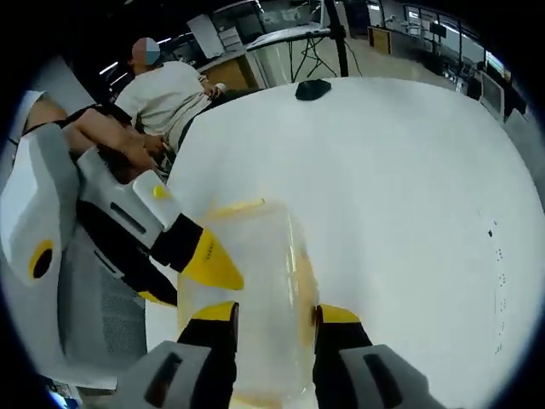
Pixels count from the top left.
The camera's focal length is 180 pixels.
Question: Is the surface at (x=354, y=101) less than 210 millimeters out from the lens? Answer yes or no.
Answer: no

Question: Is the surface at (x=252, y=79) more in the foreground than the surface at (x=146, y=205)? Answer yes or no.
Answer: no

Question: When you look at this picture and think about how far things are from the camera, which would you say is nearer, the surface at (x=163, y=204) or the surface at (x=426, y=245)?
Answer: the surface at (x=163, y=204)

